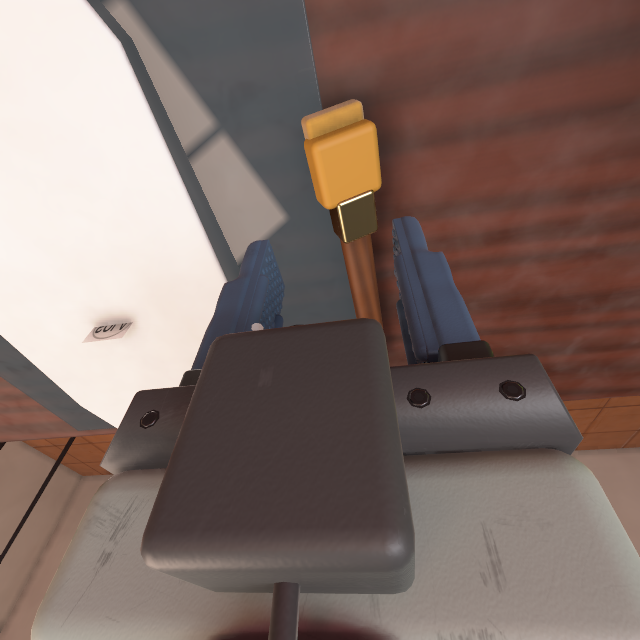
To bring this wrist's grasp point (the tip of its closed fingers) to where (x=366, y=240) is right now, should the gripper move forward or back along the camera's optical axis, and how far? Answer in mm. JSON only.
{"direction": "forward", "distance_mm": 146}

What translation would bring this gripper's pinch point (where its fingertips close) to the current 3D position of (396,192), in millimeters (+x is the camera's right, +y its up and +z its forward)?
(61, 83, 138)

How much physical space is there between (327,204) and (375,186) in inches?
1.64

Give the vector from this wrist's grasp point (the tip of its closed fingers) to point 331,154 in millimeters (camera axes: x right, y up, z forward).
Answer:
(2, 88, 81)

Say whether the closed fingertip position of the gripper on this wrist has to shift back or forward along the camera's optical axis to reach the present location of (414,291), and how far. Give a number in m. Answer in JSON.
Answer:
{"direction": "back", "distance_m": 0.049}

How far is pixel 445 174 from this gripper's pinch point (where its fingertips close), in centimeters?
18.6

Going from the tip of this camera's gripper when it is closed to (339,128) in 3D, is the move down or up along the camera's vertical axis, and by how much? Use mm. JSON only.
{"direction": "up", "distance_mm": 108}

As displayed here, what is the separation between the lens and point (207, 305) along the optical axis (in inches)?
13.79

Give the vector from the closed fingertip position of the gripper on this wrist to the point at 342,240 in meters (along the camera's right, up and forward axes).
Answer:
(0.013, 0.039, 0.132)

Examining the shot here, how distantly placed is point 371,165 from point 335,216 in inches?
1.87

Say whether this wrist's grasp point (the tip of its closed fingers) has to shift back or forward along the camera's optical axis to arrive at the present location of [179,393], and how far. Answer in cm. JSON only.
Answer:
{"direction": "back", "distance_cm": 7.4}

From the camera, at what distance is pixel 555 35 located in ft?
0.715

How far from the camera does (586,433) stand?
2.070 meters

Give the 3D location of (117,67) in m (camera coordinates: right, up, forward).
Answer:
(-0.134, 0.167, 0.219)

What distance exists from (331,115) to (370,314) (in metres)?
0.196

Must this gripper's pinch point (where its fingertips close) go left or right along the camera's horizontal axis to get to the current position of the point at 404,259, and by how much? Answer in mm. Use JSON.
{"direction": "right", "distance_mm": 24}

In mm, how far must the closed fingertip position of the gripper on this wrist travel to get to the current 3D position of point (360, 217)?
134

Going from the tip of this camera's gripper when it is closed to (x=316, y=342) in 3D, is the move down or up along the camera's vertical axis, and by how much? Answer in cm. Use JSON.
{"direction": "down", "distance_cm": 3.4}

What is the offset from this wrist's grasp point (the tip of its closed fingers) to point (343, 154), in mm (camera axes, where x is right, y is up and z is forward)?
(10, 89, 84)

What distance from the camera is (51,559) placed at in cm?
239.5
